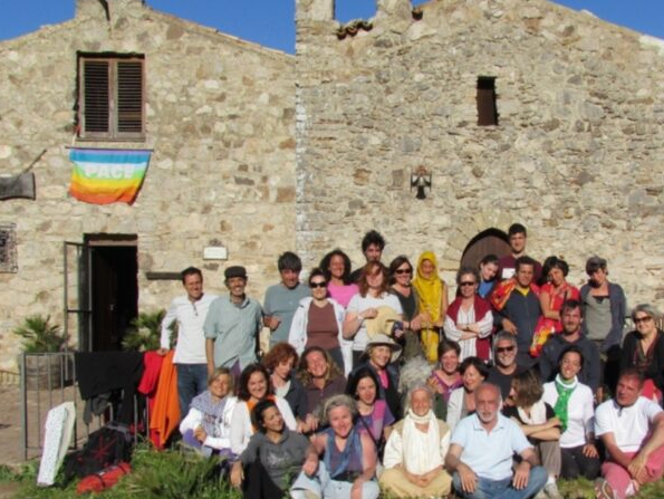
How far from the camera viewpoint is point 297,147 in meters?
10.5

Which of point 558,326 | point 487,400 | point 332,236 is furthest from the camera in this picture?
point 332,236

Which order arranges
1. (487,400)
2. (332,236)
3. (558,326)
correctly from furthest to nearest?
(332,236) → (558,326) → (487,400)

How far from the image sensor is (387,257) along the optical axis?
1030 centimetres

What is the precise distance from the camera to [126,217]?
10.8 metres

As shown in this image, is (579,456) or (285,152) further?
(285,152)

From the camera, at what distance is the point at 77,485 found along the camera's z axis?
19.2 feet

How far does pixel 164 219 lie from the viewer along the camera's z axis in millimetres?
10766

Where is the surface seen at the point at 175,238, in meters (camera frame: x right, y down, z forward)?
(-2.20, -0.16, 10.75)

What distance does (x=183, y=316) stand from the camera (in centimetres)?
672

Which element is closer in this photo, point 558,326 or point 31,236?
point 558,326

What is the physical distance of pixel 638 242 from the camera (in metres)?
10.3

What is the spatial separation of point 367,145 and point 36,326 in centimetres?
513

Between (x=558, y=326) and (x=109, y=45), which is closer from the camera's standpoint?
(x=558, y=326)

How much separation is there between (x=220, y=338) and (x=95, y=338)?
17.3 ft

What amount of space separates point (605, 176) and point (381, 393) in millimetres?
6128

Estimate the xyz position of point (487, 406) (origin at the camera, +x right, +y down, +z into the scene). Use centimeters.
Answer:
(107, 109, 519)

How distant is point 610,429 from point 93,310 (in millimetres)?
7873

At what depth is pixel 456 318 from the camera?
261 inches

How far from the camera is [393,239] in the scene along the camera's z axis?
1032 centimetres

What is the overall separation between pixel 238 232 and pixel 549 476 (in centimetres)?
648

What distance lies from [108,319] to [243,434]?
6.61 meters

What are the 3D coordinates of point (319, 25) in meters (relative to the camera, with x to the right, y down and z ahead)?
(-0.17, -3.06, 10.43)
